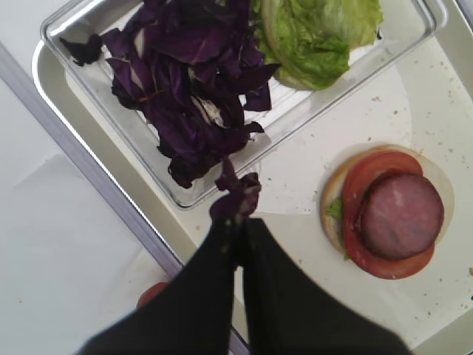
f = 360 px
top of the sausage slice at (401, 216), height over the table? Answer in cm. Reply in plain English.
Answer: Its top is 3.6 centimetres up.
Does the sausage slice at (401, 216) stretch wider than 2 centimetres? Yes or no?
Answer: Yes.
